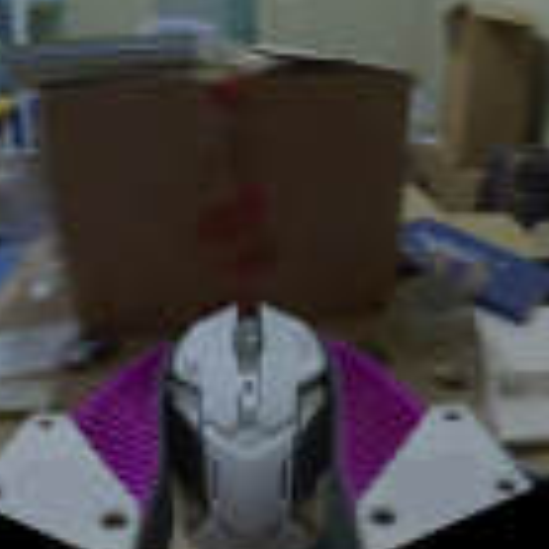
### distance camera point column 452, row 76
~199.3 cm

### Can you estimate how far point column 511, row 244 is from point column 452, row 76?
~111.2 cm

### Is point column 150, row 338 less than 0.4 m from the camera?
no

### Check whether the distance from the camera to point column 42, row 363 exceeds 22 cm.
yes

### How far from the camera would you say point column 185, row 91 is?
~39.2 cm

